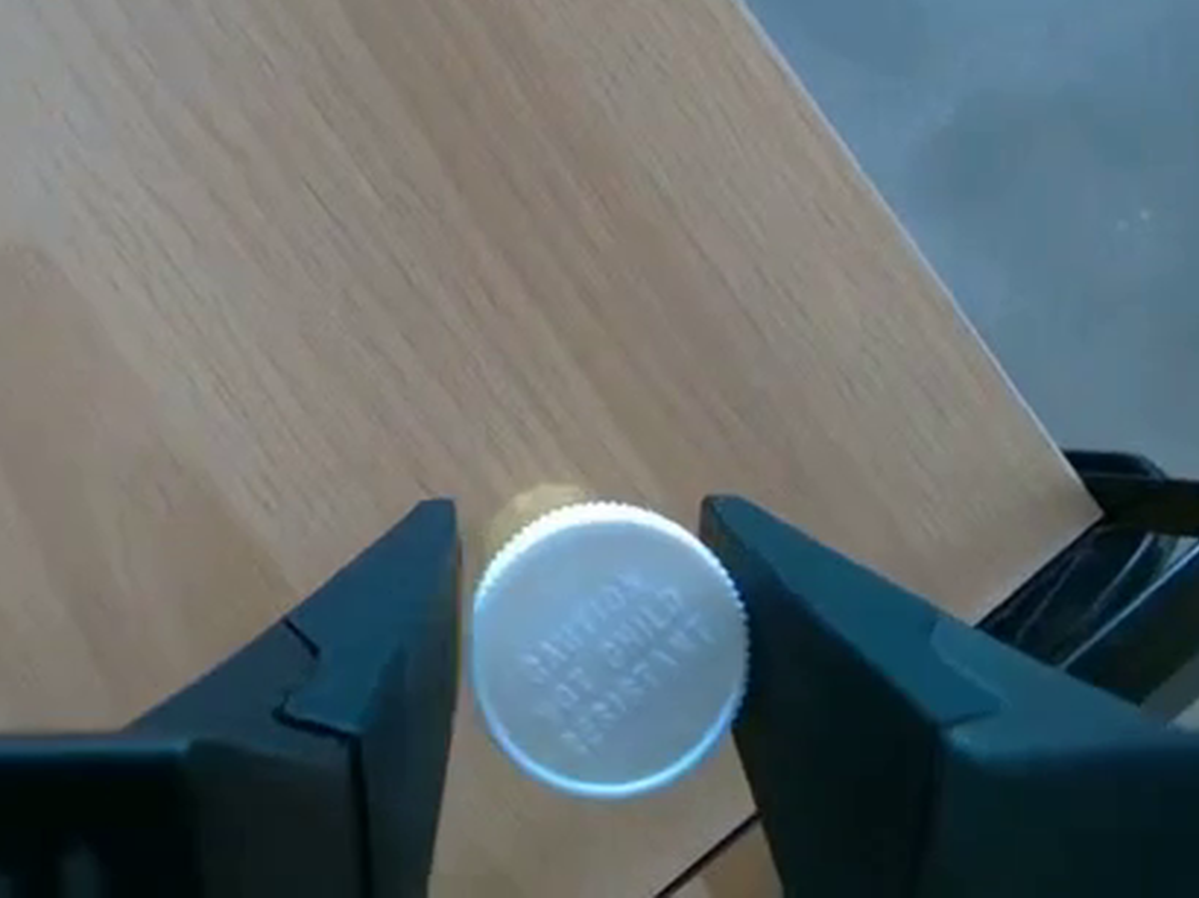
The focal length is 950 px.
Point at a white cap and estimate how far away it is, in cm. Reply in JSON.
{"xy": [609, 650], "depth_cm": 8.6}
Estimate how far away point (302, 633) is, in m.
0.07
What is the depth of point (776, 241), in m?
0.16
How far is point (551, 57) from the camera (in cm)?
15.2
